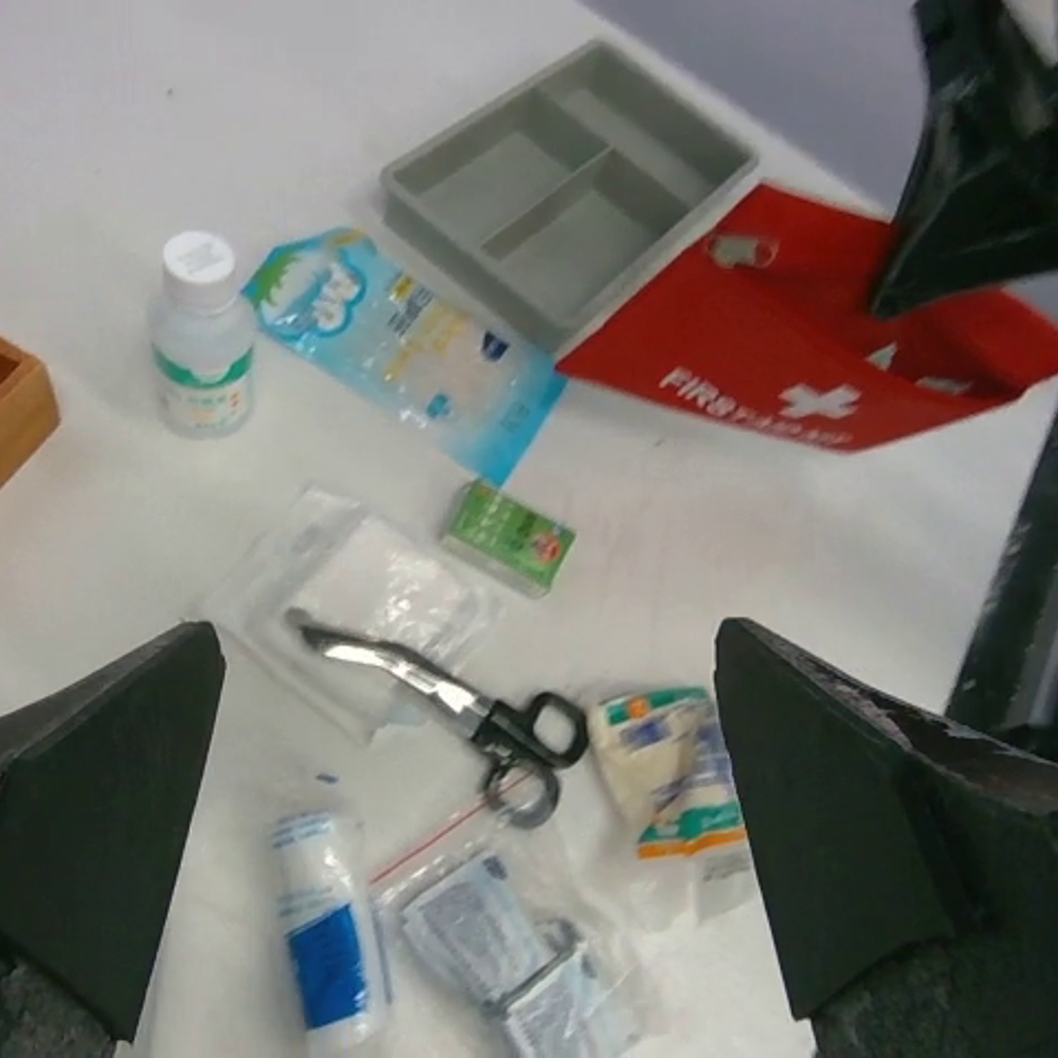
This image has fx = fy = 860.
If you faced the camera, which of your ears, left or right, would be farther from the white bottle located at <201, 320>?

left

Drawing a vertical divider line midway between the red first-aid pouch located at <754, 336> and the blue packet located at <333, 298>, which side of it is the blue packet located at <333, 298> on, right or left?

left

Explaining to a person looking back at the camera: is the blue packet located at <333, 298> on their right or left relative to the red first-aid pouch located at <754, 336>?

right

